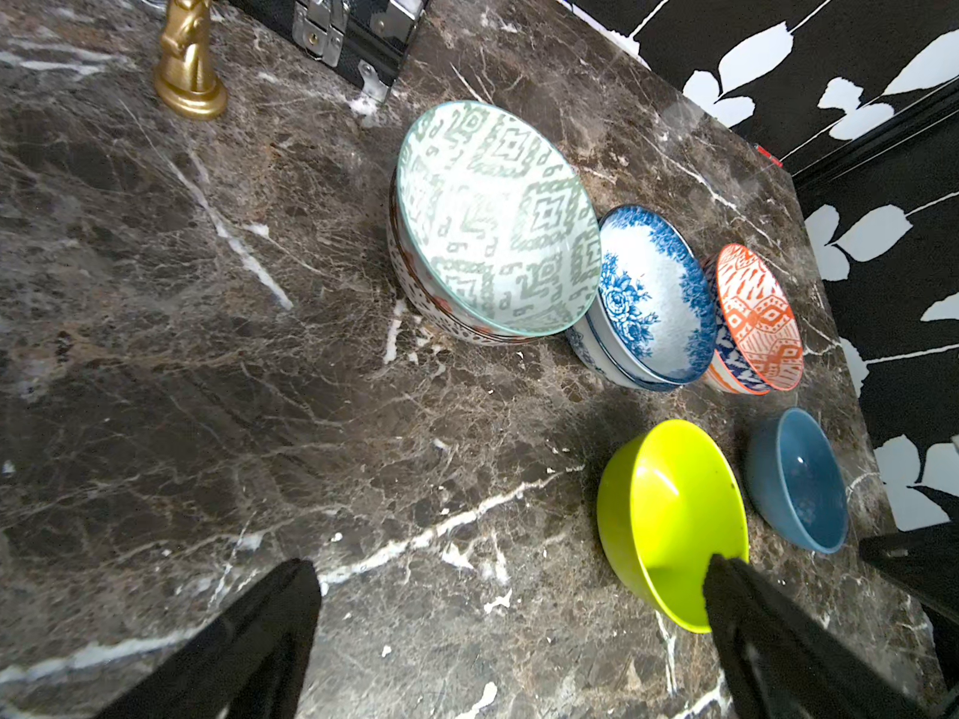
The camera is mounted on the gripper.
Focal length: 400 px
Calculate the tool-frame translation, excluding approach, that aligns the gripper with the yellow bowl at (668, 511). In the tool frame, pointing the fingers straight at the yellow bowl at (668, 511) calls for a shift of 11.3 centimetres to the right and 14.0 centimetres down.
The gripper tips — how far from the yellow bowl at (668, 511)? Distance from the claw tips to the yellow bowl at (668, 511) is estimated at 23.2 centimetres.
